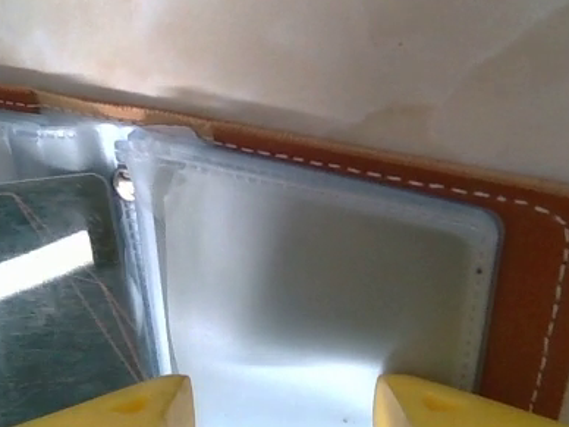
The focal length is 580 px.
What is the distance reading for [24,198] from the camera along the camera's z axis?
10.4 centimetres

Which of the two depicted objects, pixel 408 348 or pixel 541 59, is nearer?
pixel 541 59

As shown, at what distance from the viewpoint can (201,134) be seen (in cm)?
9.7

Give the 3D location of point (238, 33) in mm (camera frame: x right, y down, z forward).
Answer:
(-7, -27, 86)

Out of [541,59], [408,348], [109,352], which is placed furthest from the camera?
[109,352]

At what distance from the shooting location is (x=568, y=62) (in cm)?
6.6

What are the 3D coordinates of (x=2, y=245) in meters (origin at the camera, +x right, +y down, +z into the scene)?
(-0.052, 0.006, 0.106)

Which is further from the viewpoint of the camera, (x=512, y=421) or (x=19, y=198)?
(x=19, y=198)

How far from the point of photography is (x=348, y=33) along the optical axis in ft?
0.255

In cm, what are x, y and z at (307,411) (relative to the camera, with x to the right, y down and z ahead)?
(0.4, 3.6, 10.5)

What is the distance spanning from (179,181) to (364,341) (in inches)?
1.56

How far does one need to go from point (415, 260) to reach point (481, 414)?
0.071 ft

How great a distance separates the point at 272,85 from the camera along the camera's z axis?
88mm

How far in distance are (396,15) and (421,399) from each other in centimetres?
5.2

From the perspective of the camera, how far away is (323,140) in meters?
0.087

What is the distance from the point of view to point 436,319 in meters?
0.085

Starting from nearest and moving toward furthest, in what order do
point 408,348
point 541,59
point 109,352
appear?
point 541,59, point 408,348, point 109,352

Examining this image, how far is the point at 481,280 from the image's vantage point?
0.080 metres

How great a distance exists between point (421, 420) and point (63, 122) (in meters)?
0.083

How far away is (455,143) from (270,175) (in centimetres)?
2.8

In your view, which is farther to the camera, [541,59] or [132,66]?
[132,66]

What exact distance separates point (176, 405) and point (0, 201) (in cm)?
5.1

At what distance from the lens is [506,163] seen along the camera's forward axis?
7.5 cm
